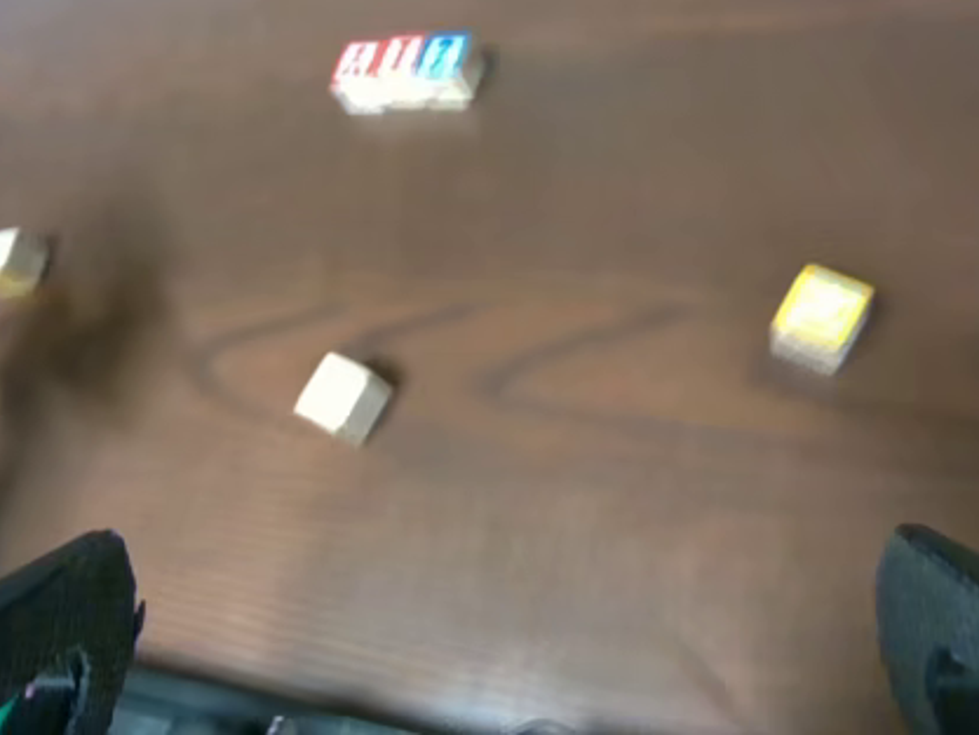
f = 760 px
Moving the pale wooden cube located at (x=12, y=257) over to the block located at (x=825, y=308) requires a horizontal shift in the frame to the right.
toward the block located at (x=825, y=308), the camera-relative depth direction for the pale wooden cube located at (x=12, y=257): closer
